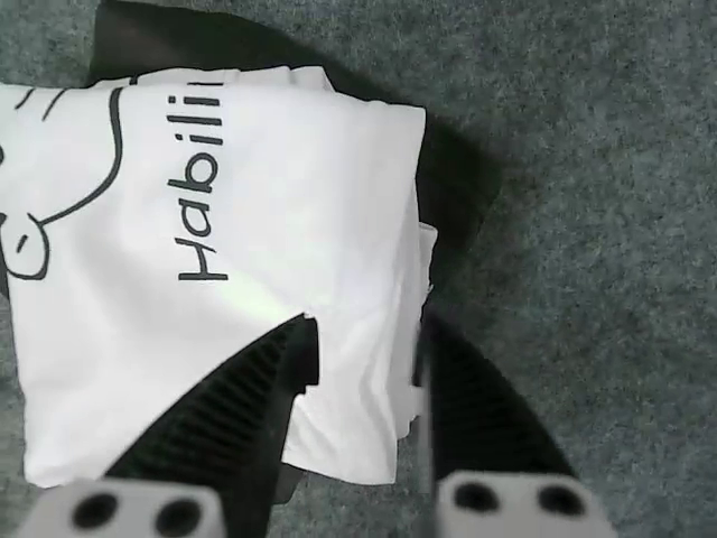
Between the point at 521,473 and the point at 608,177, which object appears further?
the point at 608,177

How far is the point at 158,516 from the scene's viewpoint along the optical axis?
71mm

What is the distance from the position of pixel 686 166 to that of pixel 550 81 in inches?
2.71

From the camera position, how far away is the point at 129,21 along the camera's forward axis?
201 mm

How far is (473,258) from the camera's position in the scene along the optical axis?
0.22 m

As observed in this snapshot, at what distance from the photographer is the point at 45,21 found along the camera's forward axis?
0.21 m

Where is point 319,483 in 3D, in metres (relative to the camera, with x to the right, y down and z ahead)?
(-0.015, 0.101, 0.232)

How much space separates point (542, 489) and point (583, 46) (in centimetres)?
19.2

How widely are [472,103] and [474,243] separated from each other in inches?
2.32

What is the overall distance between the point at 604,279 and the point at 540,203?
44mm

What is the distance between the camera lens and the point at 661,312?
225 mm

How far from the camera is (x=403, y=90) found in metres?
0.21

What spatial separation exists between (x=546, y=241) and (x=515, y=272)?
0.02 meters

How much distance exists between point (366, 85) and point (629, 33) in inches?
4.31

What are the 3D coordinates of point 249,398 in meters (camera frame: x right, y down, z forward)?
(-0.020, 0.027, 0.102)

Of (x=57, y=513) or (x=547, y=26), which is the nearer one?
(x=57, y=513)

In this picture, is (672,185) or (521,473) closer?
(521,473)

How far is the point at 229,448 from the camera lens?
8.8 cm

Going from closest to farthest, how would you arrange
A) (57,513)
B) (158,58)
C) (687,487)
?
(57,513) < (158,58) < (687,487)

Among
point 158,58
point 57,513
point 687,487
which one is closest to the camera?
point 57,513

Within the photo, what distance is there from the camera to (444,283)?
0.22m

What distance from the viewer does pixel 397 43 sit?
0.690 feet

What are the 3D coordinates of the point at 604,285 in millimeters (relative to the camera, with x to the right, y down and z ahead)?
(111, 10, 224)
